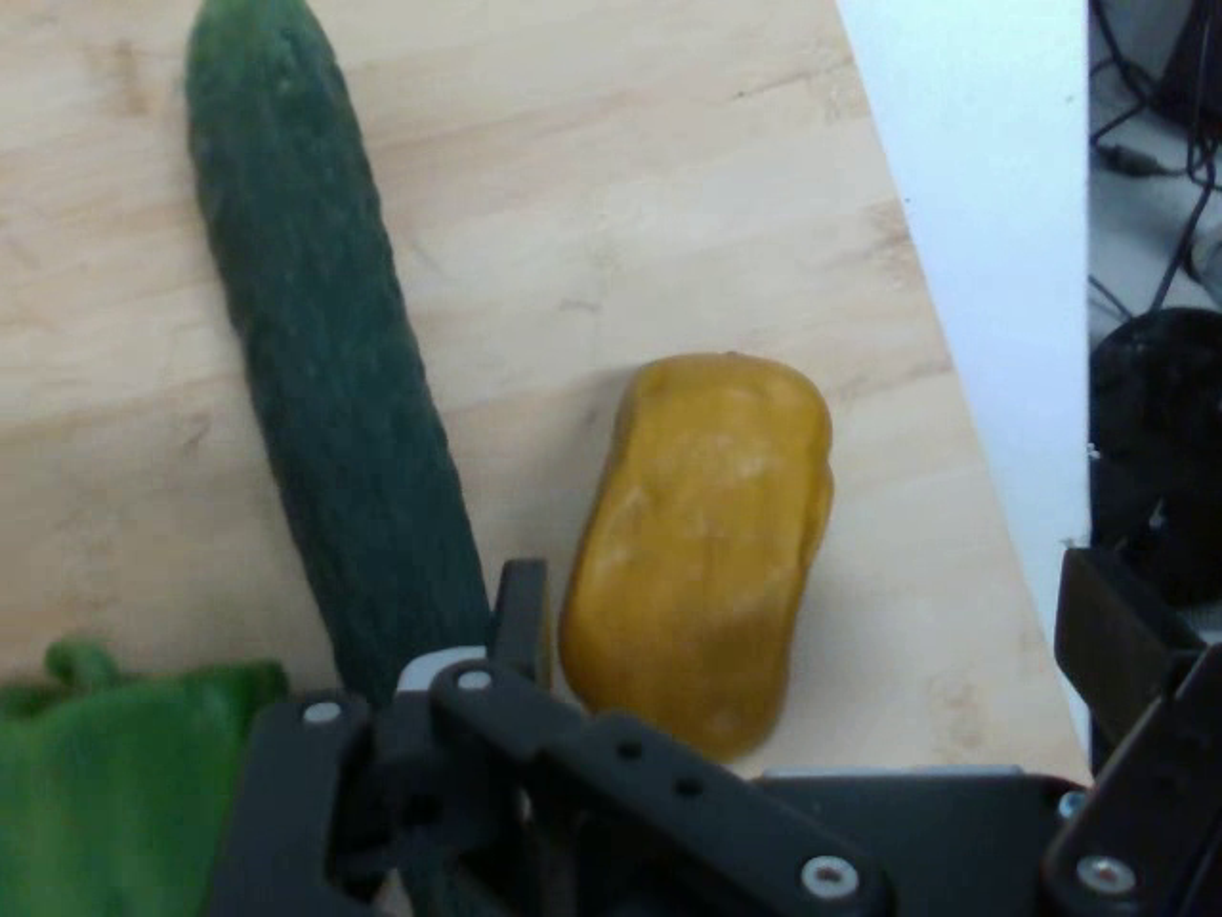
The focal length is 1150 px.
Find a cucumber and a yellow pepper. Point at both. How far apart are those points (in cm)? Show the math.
Cucumber: pixel (327, 362), depth ≈ 25.5 cm
Yellow pepper: pixel (703, 554), depth ≈ 24.1 cm
Gap across the image ≈ 9.2 cm
Depth gap = 25.5 - 24.1 = 1.4 cm
Straight-line distance = √(gap across the image² + depth gap²) = √(9.2² + 1.4²) = 9.3 cm
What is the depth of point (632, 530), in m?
0.243
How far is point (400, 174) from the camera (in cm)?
30.5
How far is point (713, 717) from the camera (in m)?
0.240
